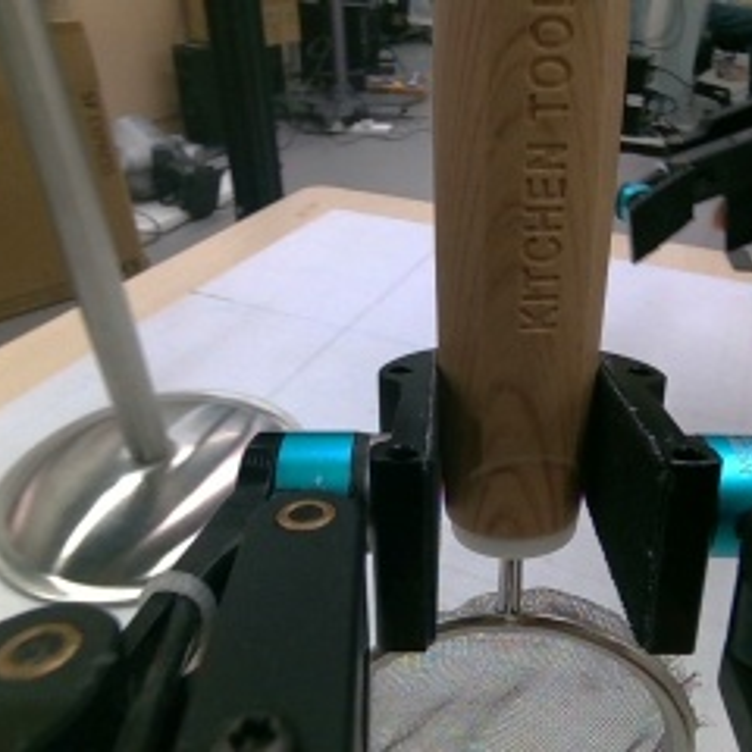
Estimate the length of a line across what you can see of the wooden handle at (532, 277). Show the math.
Physical size ≈ 2.3 cm
Opposite edges: (435, 272), (607, 281)
Size in pixels = sqrt((607 - 435)^2 + (281 - 272)^2) = 172 px
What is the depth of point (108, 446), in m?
0.334
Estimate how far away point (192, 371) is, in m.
0.412
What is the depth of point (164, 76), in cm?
293.9
